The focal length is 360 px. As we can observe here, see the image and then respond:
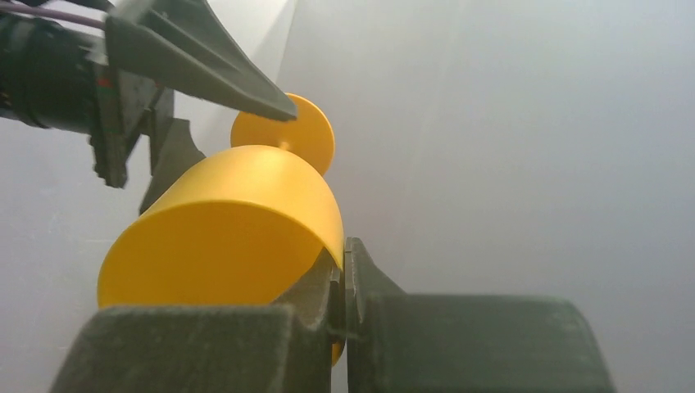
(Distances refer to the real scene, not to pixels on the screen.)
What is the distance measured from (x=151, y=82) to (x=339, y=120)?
62.1 centimetres

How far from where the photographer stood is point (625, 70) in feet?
1.98

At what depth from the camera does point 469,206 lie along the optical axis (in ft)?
2.26

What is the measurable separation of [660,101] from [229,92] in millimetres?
716

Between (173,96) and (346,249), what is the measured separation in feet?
0.69

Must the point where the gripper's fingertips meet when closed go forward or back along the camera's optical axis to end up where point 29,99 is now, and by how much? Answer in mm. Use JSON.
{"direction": "forward", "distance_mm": 33}

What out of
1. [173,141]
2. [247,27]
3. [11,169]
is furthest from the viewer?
[247,27]

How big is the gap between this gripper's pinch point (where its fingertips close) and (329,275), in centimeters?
5.2

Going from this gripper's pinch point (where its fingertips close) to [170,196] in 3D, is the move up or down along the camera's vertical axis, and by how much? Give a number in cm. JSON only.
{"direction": "up", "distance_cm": 1.9}

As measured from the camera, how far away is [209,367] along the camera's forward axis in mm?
31

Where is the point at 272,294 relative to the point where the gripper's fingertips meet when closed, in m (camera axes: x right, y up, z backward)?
(-0.016, -0.012, 0.038)

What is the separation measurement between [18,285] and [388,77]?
0.72 metres

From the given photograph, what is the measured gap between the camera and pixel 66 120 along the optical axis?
191 mm

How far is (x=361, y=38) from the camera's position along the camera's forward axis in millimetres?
791

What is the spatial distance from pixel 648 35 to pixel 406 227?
530mm

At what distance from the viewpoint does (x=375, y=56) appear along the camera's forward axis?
77.6 centimetres

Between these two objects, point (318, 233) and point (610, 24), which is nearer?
point (318, 233)

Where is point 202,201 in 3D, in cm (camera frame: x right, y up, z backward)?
(-4.1, 0.0, -9.9)

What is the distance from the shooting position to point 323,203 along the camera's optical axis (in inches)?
5.32

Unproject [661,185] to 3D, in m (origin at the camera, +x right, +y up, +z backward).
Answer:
(0.514, 0.024, -0.575)

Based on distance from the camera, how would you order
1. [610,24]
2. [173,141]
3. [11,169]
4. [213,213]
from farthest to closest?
[610,24] → [11,169] → [173,141] → [213,213]

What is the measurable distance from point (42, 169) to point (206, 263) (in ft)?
1.75

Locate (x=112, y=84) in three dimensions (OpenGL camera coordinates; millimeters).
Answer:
(-106, 52, -158)

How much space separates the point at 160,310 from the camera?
0.04 metres

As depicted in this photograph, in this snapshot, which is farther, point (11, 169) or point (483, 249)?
point (483, 249)

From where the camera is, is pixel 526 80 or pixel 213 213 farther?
pixel 526 80

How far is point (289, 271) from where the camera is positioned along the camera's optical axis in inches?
4.28
